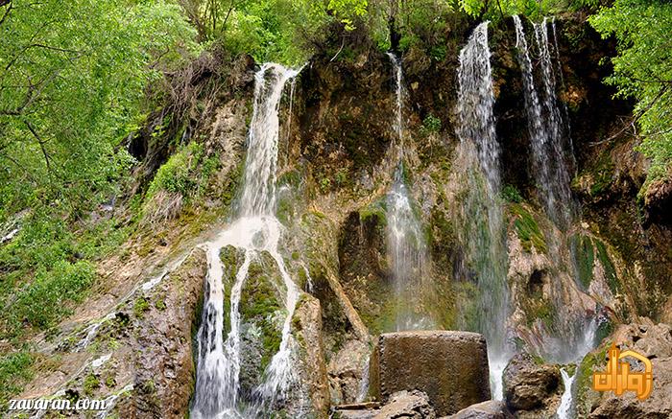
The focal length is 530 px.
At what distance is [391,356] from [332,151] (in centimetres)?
809

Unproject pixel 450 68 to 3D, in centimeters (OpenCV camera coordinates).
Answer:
(345, -424, 1605)

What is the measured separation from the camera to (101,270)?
440 inches

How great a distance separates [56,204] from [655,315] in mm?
13039

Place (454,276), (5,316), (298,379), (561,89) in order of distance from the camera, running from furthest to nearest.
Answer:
(561,89) → (454,276) → (298,379) → (5,316)

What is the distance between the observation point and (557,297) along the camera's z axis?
1282 centimetres

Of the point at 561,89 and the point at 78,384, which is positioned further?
the point at 561,89

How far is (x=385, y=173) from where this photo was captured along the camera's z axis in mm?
15055

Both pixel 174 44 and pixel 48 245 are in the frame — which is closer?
pixel 48 245

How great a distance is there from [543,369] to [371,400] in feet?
9.72

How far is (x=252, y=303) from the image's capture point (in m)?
9.95

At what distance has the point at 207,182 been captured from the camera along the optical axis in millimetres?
13430

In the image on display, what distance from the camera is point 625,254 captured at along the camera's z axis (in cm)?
1393

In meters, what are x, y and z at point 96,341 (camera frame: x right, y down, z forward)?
(-3.73, 2.06, 8.32)

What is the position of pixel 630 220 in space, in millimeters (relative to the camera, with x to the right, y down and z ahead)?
(7819, 281, 14188)

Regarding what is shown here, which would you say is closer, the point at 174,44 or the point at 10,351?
the point at 10,351

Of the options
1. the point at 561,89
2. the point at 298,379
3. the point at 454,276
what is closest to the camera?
the point at 298,379

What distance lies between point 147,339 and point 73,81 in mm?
4052

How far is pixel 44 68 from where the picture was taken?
7.63 metres

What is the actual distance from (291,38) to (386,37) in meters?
3.00

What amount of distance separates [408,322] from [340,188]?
4.24 m

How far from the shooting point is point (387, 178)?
15.0 metres

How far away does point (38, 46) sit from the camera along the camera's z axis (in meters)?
7.47
